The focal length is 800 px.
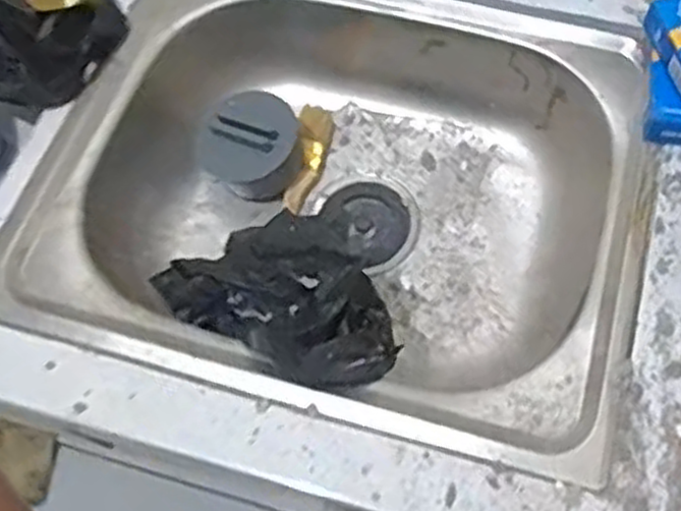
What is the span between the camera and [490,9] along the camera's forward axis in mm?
719

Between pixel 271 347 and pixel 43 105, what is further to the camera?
pixel 43 105

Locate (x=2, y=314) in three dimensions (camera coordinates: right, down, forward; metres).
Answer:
(-0.256, 0.041, 0.661)

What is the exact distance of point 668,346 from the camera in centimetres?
58.4

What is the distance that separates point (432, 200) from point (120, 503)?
0.921 meters

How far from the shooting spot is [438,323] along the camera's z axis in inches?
29.23

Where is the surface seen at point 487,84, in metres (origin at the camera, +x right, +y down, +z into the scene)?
(0.145, -0.168, 0.768)

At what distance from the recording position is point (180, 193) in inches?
31.33

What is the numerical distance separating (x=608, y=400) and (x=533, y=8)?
0.359m

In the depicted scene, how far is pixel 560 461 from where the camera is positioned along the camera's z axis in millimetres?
566

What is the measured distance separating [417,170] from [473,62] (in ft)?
0.410

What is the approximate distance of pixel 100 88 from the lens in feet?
2.388

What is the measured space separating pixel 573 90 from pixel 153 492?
3.459ft

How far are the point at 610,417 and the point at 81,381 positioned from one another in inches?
15.08

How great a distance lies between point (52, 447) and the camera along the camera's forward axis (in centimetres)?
145.8

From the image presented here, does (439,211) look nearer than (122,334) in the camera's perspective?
No

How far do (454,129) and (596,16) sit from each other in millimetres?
189

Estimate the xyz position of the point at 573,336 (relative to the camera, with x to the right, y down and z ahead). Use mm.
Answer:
(177, 61, 605)

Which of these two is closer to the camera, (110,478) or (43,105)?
(43,105)

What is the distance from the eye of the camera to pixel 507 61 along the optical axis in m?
0.734

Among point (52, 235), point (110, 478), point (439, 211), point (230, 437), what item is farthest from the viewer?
point (110, 478)

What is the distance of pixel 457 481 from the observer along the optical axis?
1.862 feet

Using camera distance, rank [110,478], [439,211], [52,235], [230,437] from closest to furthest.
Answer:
[230,437]
[52,235]
[439,211]
[110,478]
